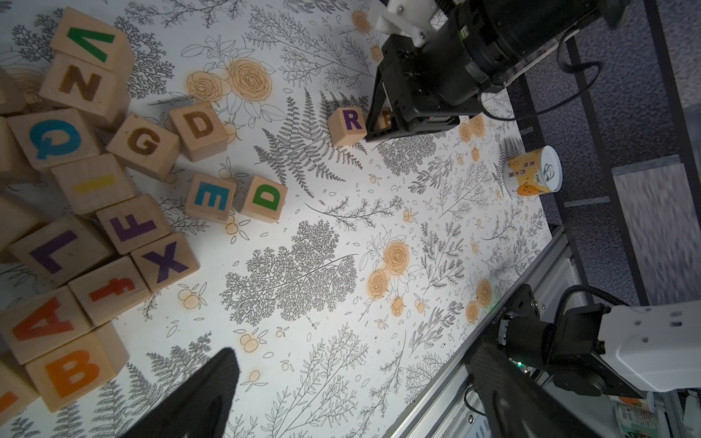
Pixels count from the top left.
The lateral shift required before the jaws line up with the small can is thirty centimetres right.
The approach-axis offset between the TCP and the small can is thirty-three centimetres.
